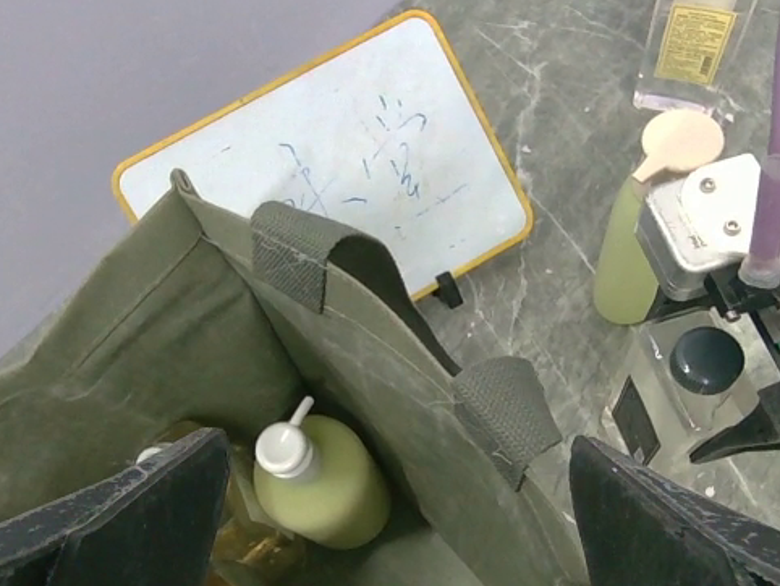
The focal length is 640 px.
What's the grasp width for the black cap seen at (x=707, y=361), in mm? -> I'd say 36 mm.
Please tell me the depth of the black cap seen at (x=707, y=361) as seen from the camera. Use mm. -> It's 328 mm away.
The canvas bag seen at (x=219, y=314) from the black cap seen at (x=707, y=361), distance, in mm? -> Close to 262 mm.
